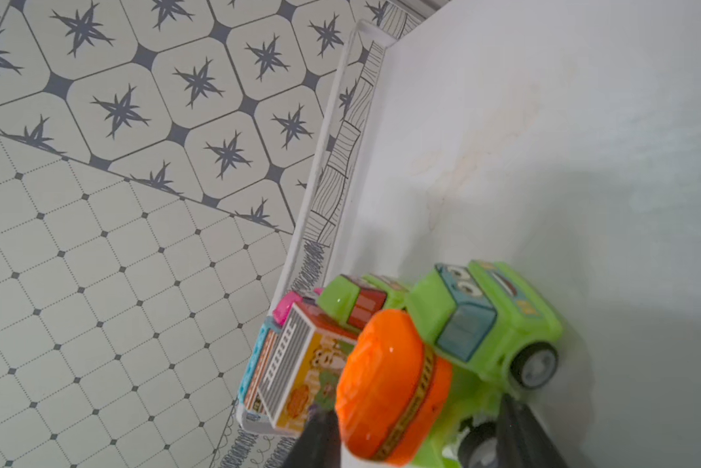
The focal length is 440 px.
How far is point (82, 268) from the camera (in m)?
0.457
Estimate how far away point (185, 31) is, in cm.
48.0
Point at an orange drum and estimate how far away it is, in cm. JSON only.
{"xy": [396, 380], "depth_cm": 9.5}
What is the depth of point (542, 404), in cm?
10.2
